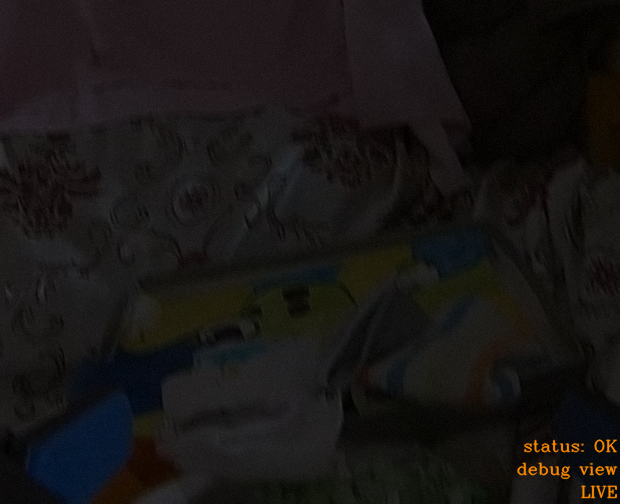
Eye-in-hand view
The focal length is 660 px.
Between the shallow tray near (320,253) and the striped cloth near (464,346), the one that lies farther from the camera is the shallow tray.
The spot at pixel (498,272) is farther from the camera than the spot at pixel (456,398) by 201 mm.
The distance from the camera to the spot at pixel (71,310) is 624 mm.
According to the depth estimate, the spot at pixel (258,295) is 620 mm from the camera.
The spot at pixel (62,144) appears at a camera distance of 806 mm.
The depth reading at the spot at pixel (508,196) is 704 mm.
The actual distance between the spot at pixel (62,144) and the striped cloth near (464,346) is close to 616 mm.
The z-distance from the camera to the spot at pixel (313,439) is 297 mm.
